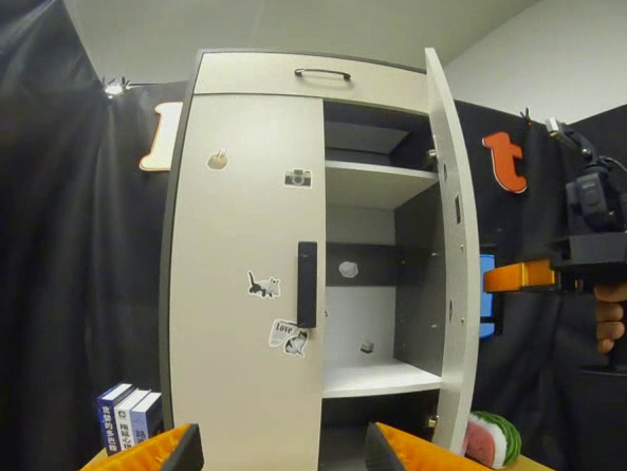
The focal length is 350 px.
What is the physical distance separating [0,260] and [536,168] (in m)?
1.615

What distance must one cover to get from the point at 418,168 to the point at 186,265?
534 mm

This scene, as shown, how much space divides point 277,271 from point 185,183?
22.5 centimetres

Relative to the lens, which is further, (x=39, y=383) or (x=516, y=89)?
(x=516, y=89)

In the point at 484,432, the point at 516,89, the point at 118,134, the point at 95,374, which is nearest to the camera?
the point at 484,432

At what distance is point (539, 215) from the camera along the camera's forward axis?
3.329ft

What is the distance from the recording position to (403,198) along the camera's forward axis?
78.9 cm

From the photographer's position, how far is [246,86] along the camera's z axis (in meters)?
0.599

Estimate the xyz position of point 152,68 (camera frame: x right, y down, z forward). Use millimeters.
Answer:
(-800, -1035, 1437)

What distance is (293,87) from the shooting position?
61.5cm

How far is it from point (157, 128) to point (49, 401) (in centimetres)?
100.7

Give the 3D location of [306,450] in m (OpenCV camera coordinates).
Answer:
(-0.005, 0.414, 0.471)

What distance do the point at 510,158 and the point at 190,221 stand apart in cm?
110.8

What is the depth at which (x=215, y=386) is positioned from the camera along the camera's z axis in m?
0.469

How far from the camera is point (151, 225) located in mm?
940

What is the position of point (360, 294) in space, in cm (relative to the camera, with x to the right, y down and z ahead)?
(12.1, 17.0, 84.8)

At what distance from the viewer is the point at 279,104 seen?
23.59 inches

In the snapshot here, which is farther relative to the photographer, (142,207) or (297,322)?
(142,207)

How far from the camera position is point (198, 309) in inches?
19.21

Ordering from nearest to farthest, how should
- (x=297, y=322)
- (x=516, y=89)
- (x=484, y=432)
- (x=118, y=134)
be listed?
(x=297, y=322) < (x=484, y=432) < (x=118, y=134) < (x=516, y=89)

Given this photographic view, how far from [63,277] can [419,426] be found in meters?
1.008

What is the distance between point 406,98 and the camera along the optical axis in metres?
0.650

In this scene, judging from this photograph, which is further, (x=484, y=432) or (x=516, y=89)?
(x=516, y=89)
